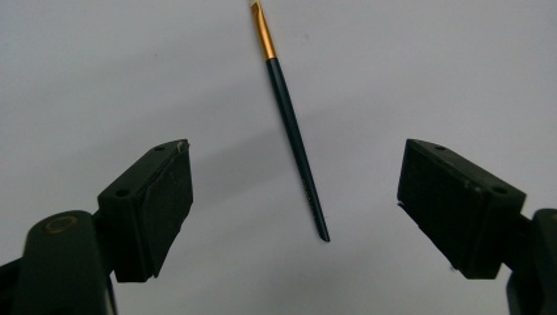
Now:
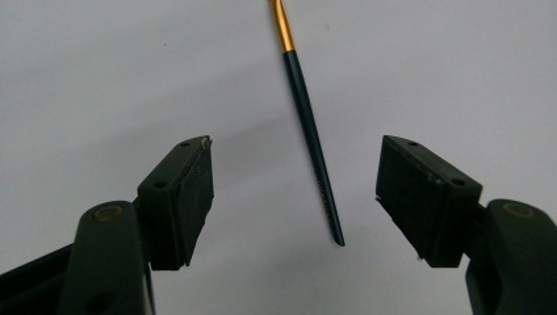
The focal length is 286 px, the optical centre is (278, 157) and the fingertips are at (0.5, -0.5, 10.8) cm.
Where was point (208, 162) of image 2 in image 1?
[185, 167]
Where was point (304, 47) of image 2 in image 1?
[285, 56]
